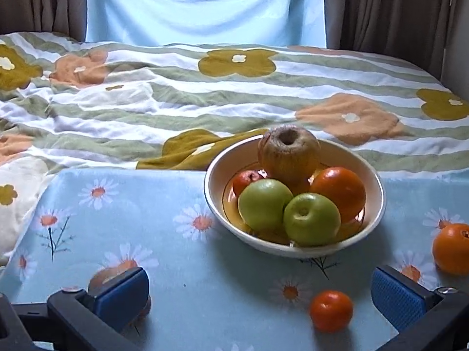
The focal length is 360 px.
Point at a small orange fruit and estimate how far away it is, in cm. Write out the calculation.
Pixel: (331, 309)
Edges: (308, 312), (353, 312)
Apparent size = 353 − 308 = 45 px
True size ≈ 3.7 cm
Depth = focal length × true size / apparent size = 360 × 3.7 / 45 = 29.6 cm
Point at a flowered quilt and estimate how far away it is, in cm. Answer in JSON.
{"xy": [168, 84], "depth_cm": 103.6}
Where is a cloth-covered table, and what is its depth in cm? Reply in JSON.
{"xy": [148, 201], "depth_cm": 41.2}
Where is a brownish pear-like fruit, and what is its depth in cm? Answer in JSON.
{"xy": [288, 151], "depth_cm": 39.1}
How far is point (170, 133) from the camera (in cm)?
87.2
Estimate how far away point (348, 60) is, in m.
1.21
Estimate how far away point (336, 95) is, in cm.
102.3
